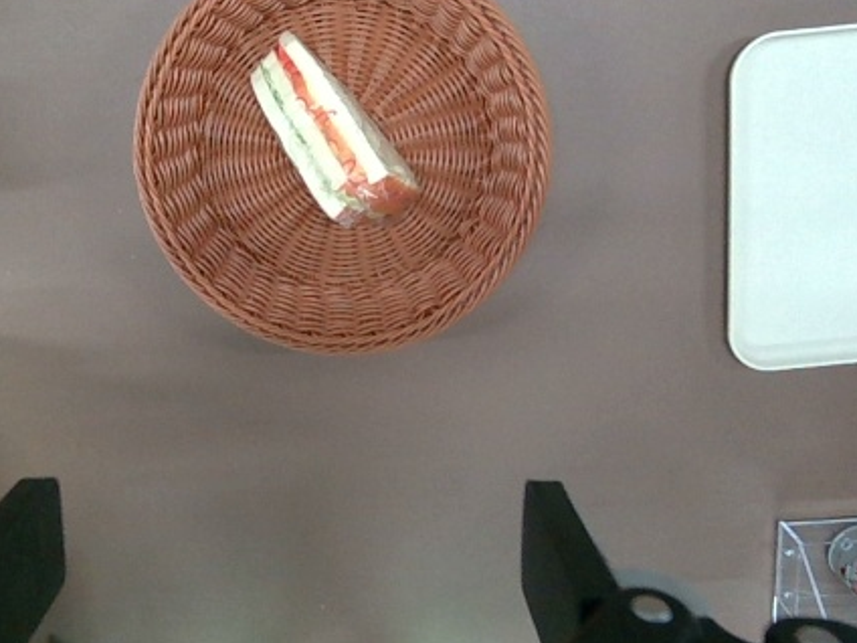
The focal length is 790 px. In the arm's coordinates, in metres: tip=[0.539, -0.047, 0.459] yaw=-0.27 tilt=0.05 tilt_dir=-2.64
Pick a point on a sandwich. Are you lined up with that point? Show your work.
Sandwich: at (334, 132)
Where the gripper would land: (355, 216)
Error right in the picture ≈ -0.013 m
Error up in the picture ≈ 0.051 m
Picture right, in the arm's axes = (cos(yaw), sin(yaw)) = (cos(-0.27), sin(-0.27)) = (0.964, -0.267)
Picture up, in the arm's axes = (-sin(yaw), cos(yaw)) = (0.267, 0.964)
Move = error right × picture right + error up × picture up = -0.013 × (0.964, -0.267) + 0.051 × (0.267, 0.964) = (0.001, 0.053) m
Target = tip + move = (0.539, -0.047) + (0.001, 0.053) = (0.540, 0.006) m
Length of the move = √(0.001² + 0.053²) = 0.053 m
Lined up (within 0.02 m)? 0.053 ≥ 0.02, so no
